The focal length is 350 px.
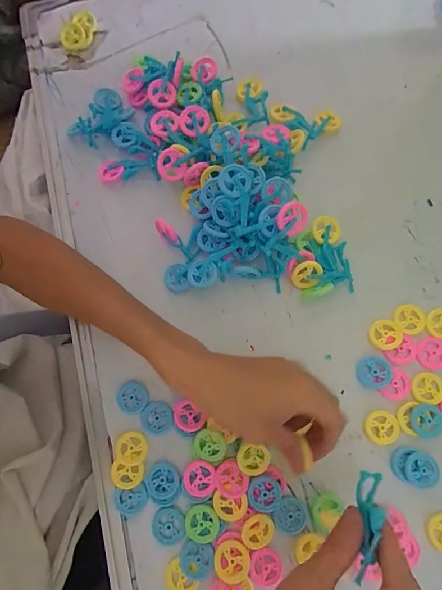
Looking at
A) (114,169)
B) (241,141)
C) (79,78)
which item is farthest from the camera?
(79,78)

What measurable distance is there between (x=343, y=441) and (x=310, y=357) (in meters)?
0.082

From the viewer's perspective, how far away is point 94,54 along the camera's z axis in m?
0.436

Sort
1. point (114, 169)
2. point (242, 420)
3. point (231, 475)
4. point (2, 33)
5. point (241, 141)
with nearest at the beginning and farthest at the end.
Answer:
point (242, 420) → point (231, 475) → point (241, 141) → point (114, 169) → point (2, 33)

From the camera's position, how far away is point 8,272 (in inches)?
12.04

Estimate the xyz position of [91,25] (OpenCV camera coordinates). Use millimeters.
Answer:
(-156, -322, 431)

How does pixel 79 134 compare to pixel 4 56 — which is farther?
pixel 4 56

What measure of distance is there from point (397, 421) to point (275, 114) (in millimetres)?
341

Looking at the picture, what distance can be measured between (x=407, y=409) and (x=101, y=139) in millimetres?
415

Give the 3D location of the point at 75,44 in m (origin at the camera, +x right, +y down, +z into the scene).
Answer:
(-0.177, -0.302, 0.431)

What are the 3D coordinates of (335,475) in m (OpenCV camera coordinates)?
(0.104, 0.165, 0.313)

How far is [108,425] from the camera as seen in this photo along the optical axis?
1.037 ft

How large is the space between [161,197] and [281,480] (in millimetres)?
303

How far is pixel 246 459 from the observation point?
0.980ft

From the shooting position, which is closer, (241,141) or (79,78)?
(241,141)

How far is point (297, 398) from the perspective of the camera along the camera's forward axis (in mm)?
251

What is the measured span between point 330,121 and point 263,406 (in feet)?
1.048

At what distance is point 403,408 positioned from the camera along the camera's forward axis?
32.2 cm

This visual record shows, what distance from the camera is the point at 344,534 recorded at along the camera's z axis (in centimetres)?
22.4

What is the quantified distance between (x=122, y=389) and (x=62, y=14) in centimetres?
47.2

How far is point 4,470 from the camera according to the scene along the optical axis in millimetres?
328

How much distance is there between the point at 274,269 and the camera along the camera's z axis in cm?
34.7

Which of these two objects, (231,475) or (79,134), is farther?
(79,134)
